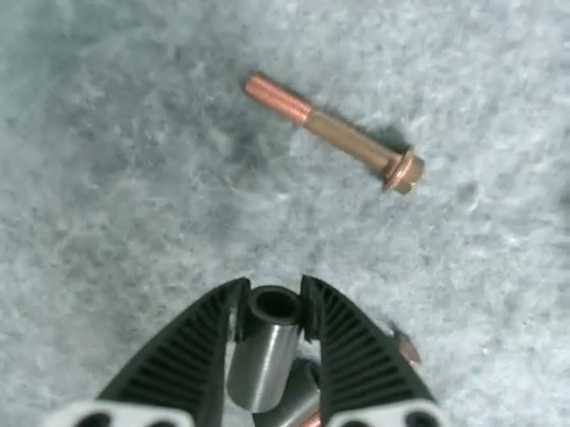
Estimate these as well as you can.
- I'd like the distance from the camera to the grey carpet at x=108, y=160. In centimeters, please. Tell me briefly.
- About 16.7 cm from the camera.
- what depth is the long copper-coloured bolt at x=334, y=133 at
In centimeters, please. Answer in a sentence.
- The long copper-coloured bolt at x=334, y=133 sits about 15.5 cm away.
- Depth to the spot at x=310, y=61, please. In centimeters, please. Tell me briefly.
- Around 15.5 cm.
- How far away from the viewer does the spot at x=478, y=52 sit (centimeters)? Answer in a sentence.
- It's roughly 15.0 cm from the lens.
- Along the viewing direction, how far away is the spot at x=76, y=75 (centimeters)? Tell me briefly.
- Close to 16.2 cm.
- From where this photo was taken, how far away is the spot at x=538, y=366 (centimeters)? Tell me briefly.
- 16.7 cm, roughly.
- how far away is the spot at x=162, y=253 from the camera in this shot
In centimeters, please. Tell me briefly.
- 17.2 cm or so.
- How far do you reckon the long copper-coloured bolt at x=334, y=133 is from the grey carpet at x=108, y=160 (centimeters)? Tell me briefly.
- Approximately 9.4 cm.
